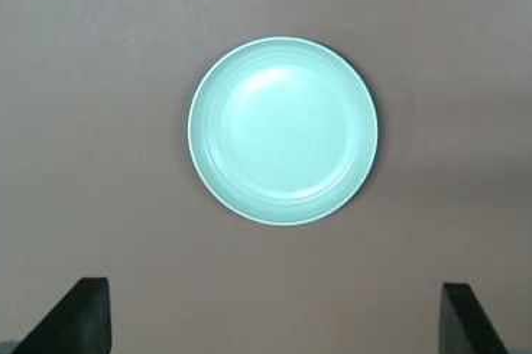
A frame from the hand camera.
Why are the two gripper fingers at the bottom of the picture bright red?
They aren't red; the two gripper fingers are black.
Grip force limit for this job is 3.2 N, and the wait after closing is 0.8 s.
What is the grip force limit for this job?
The grip force limit is 3.2 N.
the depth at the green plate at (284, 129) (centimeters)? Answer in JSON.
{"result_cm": 60.6}
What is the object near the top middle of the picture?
It is a round, pale mint-green plate.
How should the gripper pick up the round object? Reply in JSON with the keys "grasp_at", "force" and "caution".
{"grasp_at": "the rim", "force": "gentle", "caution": "keep it level and avoid pressing hard on the surface below"}
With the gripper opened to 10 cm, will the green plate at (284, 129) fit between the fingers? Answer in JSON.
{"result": false}
